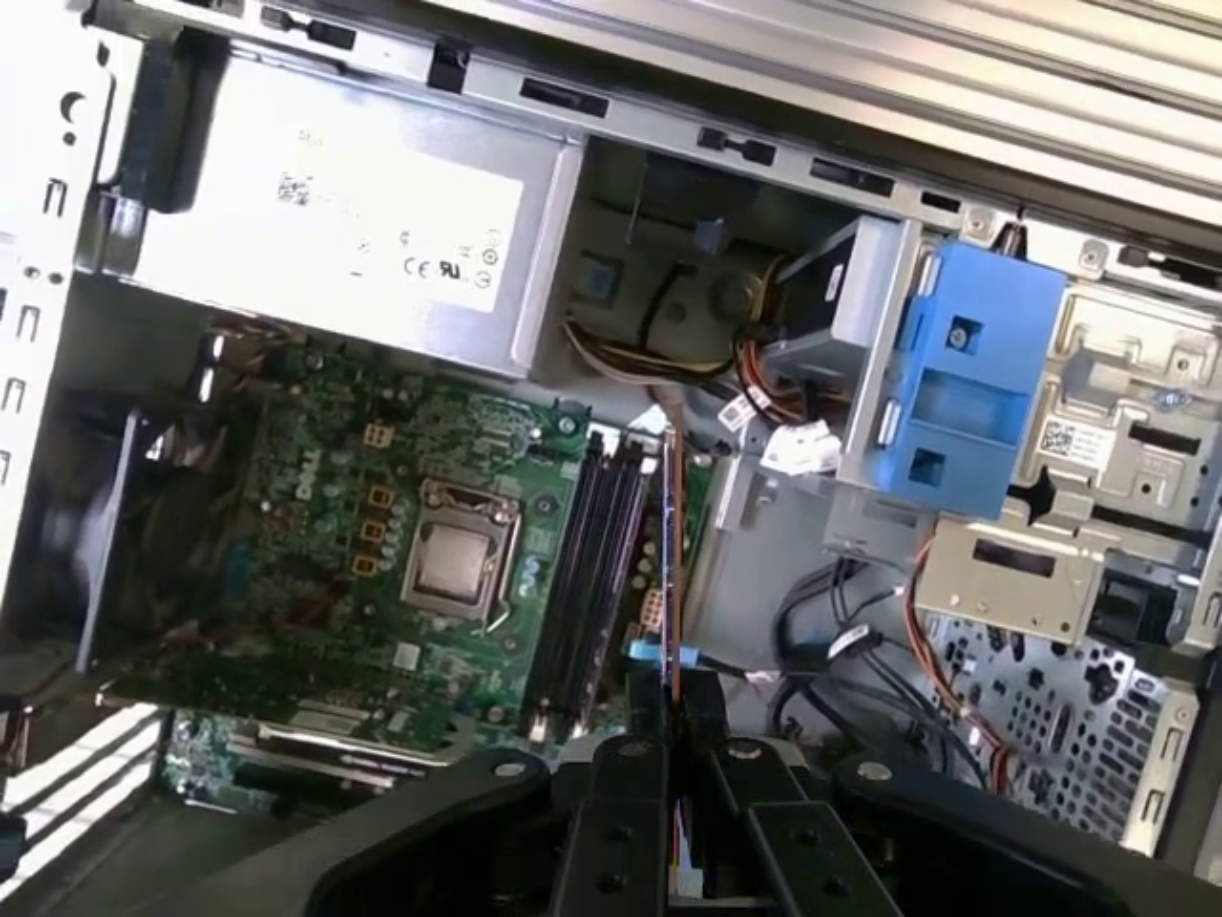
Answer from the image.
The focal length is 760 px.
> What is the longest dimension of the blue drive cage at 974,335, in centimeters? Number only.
8.1
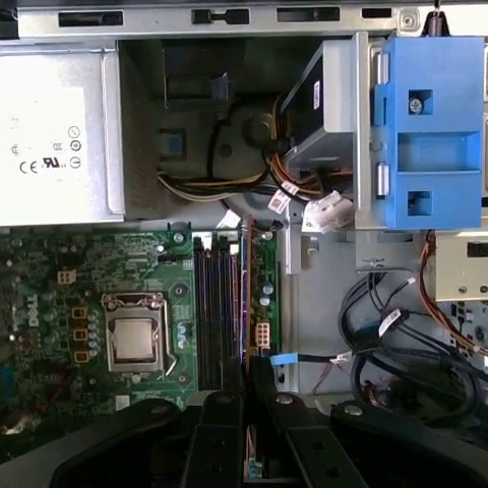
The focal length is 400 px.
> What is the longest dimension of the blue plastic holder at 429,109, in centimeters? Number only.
8.1
